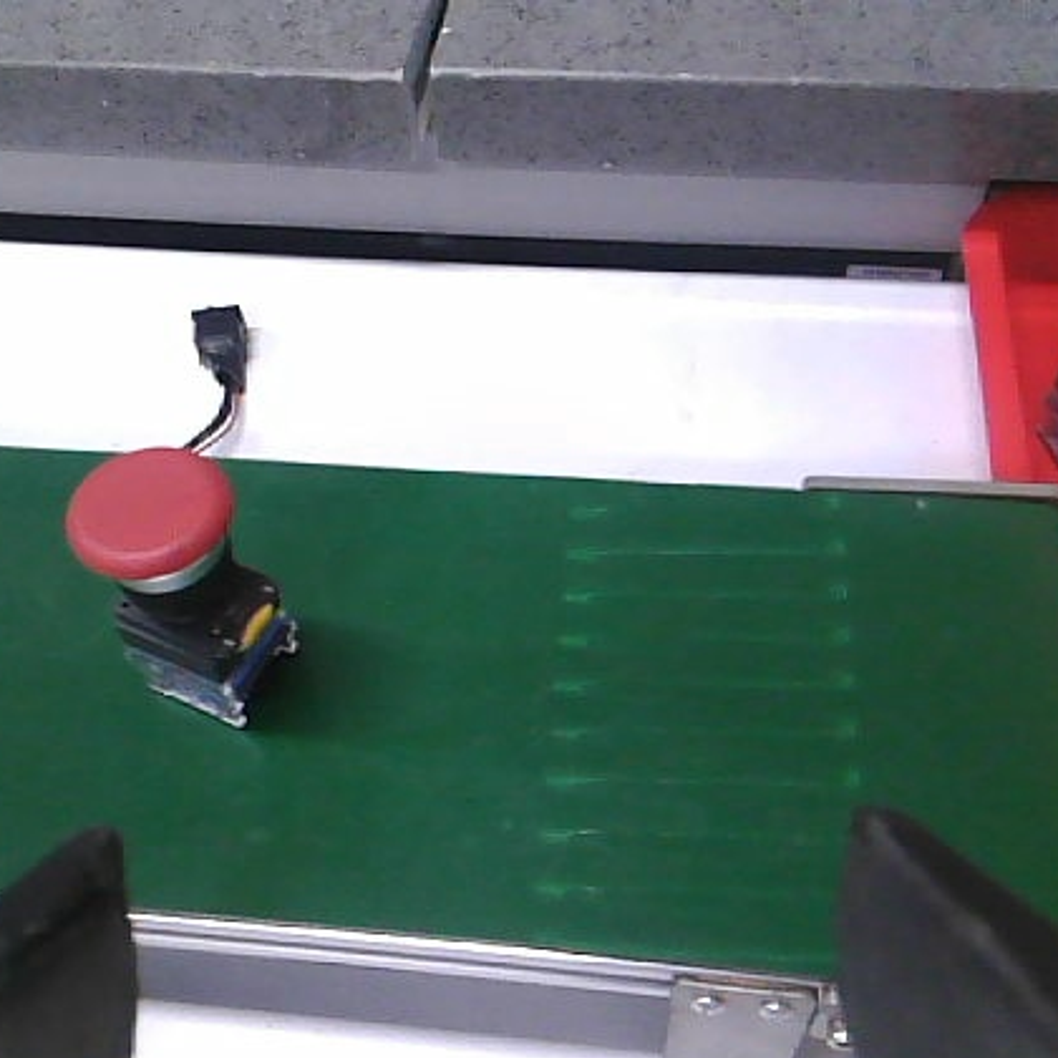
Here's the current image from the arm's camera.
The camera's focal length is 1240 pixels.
First claim: the red button at (152, 510) is nearer the camera than the small black connector at (220, 326). Second claim: the small black connector at (220, 326) is nearer the camera than the red button at (152, 510). Which is false, the second claim or the first claim?

The second claim

Trimming the picture strip by strip from its top, does the red button at (152, 510) survive longer than the small black connector at (220, 326)?

Yes

